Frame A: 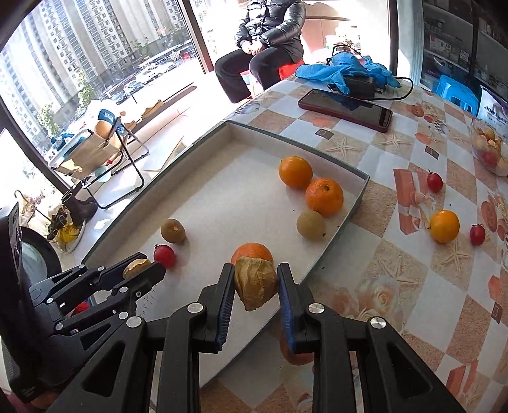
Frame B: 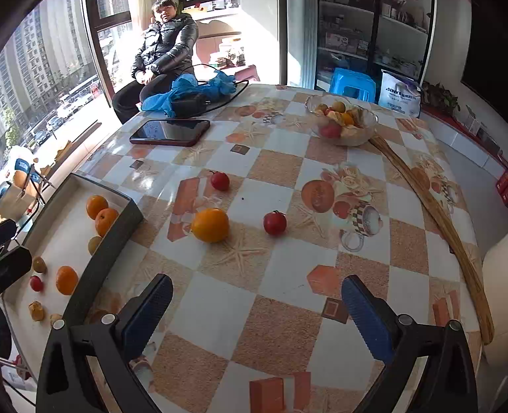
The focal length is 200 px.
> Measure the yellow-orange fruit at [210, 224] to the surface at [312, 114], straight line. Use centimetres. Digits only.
22.5
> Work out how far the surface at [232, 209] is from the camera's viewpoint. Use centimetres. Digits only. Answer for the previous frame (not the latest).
22.1
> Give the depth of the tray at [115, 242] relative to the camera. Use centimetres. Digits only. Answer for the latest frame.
18.8
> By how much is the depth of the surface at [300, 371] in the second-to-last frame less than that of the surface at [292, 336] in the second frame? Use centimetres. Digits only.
2.3
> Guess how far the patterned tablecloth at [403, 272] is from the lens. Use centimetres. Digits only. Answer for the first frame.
14.4
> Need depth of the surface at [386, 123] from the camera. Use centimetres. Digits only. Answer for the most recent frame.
35.5
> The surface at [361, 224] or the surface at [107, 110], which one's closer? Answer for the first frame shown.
surface at [361, 224]
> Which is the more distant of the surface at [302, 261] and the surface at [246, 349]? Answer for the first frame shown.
surface at [302, 261]
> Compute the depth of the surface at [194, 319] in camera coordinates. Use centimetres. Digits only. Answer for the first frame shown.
6.8
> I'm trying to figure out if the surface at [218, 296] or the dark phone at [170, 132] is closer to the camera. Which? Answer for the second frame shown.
surface at [218, 296]
